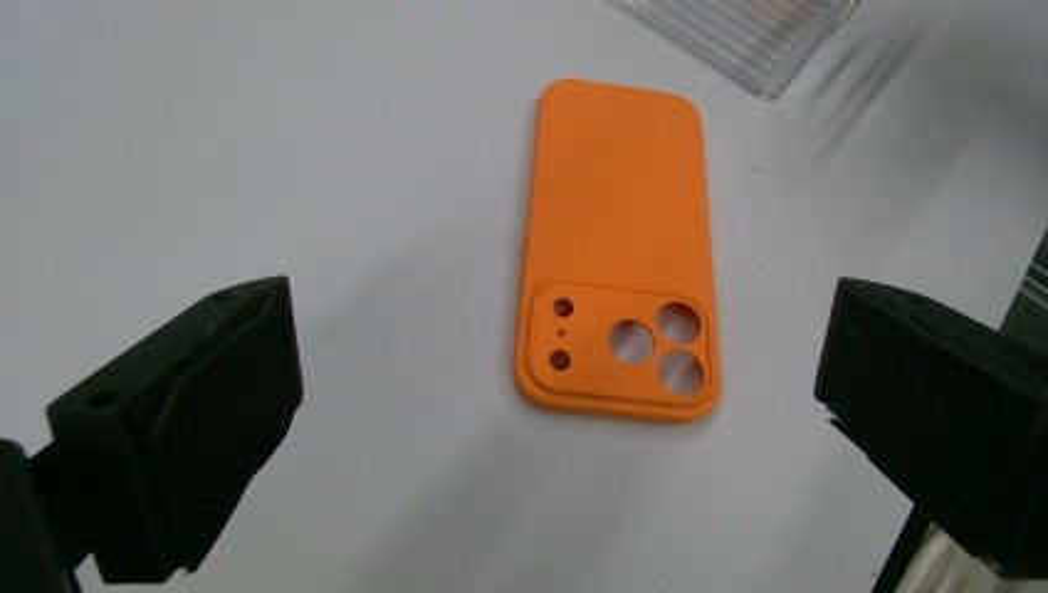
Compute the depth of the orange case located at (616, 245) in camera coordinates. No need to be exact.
about 0.21 m

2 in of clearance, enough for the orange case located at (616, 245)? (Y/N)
N

